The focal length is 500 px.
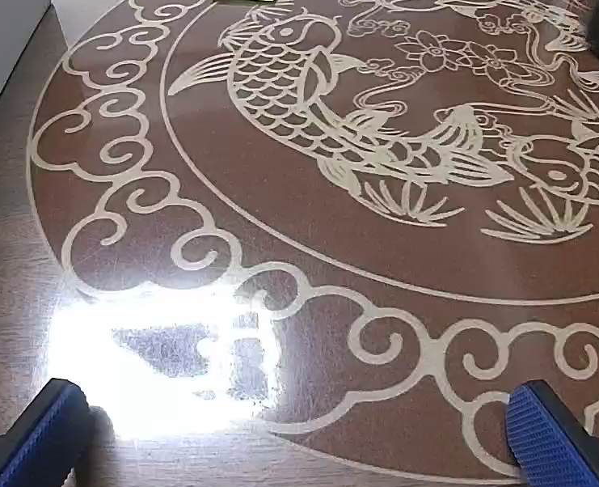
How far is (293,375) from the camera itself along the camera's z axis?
12.1 centimetres

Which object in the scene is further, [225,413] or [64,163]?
[64,163]

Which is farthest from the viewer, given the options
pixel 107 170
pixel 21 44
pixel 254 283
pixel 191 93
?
pixel 21 44

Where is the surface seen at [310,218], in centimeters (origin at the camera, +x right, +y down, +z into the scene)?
(0.3, -0.7, 15.0)

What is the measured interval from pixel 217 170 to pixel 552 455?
128mm

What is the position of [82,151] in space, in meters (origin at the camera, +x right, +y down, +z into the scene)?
(-0.079, -0.034, 0.168)

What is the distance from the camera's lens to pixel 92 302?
0.132 m

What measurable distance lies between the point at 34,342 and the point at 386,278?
3.99 inches

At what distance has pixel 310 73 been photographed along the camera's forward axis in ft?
0.637

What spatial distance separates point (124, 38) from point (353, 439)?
0.666 ft

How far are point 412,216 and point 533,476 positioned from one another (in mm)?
85

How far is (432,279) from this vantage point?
138mm

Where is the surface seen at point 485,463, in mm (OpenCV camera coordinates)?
(45, 53, 107)

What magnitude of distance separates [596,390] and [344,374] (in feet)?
0.235

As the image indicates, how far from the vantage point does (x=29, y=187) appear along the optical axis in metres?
0.158

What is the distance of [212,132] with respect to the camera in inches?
6.80

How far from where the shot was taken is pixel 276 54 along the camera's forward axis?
0.202 m

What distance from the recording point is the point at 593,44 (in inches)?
8.40

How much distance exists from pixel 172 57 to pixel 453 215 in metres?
0.137

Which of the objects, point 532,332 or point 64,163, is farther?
point 64,163

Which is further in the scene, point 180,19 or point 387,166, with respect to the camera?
point 180,19

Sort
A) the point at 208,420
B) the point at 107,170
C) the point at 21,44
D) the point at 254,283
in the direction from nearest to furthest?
1. the point at 208,420
2. the point at 254,283
3. the point at 107,170
4. the point at 21,44

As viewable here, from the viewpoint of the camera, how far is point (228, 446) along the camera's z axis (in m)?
0.111
